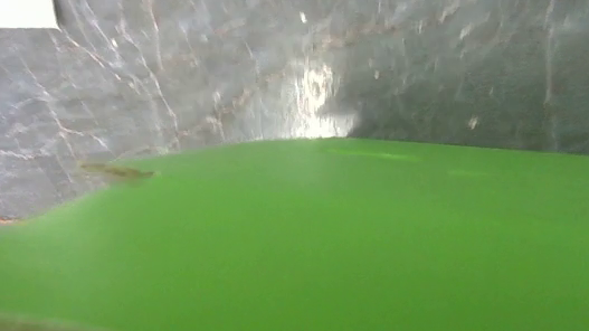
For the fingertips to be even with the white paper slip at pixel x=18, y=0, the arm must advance 6.8 centimeters.
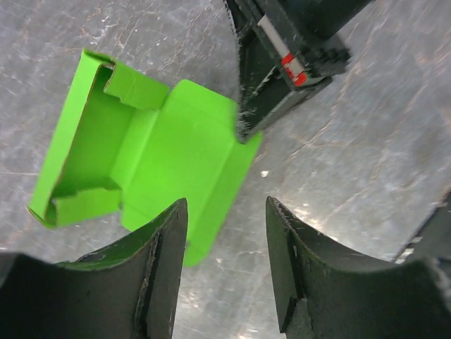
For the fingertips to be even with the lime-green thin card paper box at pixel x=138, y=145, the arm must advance 11.2 centimeters.
